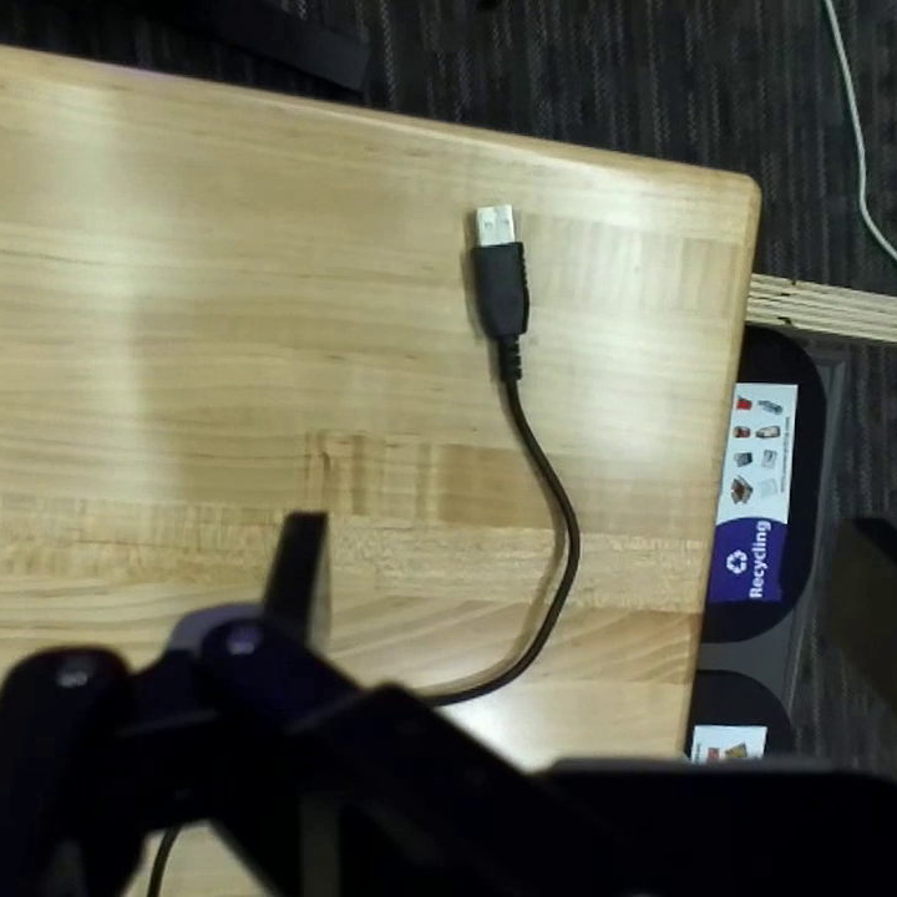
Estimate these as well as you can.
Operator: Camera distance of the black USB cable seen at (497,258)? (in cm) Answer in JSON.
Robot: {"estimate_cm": 29.3}
